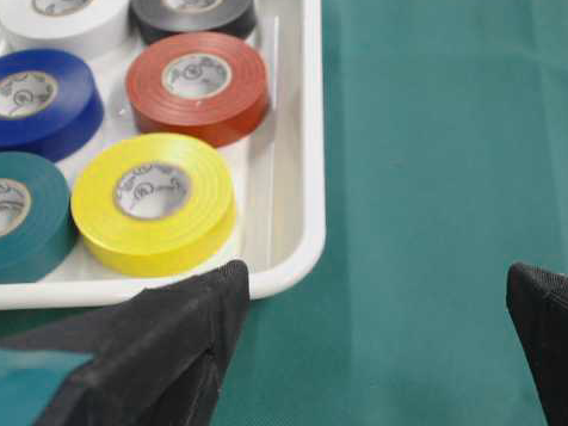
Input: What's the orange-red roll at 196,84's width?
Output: About 8 centimetres
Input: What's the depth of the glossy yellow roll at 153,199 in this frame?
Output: About 38 centimetres
